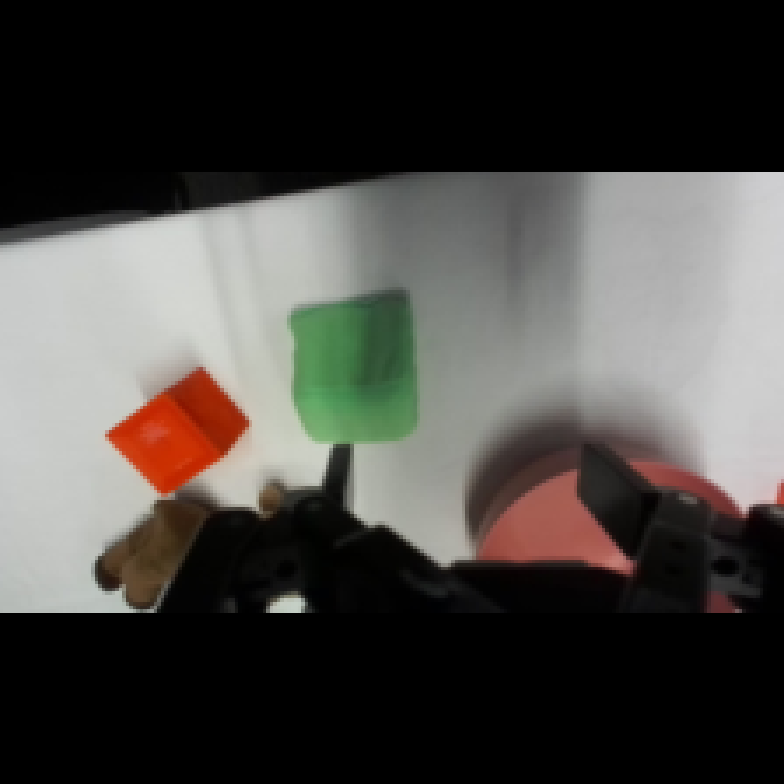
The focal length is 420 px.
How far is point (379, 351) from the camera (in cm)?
26.0
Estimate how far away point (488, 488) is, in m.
0.33
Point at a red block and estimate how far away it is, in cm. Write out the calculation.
Location: (190, 425)
Endpoints: (155, 399), (205, 466)
Span in pixels = √((205 − 155)² + (466 − 399)²) = 84 px
Real span ≈ 5.2 cm
Distance = focal length × real span ÷ span in pixels = 420 × 5.2 ÷ 84 = 26.0 cm
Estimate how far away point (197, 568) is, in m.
0.09
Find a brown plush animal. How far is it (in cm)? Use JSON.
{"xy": [155, 551], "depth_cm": 30.6}
